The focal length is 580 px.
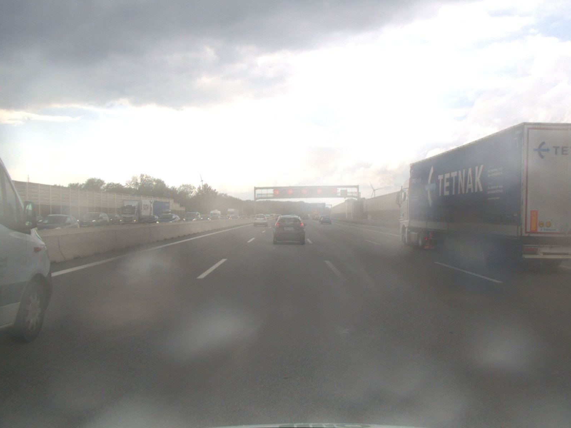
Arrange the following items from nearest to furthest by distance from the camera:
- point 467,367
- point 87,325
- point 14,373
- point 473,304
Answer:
point 14,373 < point 467,367 < point 87,325 < point 473,304

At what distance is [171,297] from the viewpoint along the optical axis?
34.4 feet

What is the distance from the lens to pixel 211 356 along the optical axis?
6175 millimetres

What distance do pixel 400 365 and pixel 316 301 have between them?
4.40m

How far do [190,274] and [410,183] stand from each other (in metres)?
17.8

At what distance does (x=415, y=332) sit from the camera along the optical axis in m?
7.53

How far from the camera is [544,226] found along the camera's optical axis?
1468 centimetres

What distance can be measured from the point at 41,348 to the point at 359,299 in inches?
224

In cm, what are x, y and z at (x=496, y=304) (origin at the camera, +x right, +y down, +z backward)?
(365, 149, -991)

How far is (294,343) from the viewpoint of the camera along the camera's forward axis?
22.3 ft

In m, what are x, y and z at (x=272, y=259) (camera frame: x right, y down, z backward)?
(-0.45, 1.47, -19.55)

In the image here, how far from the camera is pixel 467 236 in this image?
20.8 meters

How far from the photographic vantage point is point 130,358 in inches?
239

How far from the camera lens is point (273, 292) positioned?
11.2 meters

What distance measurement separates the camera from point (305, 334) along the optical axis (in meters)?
7.39

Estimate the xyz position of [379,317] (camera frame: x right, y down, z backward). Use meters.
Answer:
(1.40, 1.47, -8.56)

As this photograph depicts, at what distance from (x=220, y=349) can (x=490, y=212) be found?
14007mm

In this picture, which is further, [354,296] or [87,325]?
[354,296]

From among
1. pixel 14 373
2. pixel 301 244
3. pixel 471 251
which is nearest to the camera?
pixel 14 373

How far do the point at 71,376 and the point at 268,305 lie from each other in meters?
4.69

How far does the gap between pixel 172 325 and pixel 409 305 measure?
13.5 ft

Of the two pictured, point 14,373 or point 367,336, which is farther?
point 367,336

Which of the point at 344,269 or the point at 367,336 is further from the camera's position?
the point at 344,269
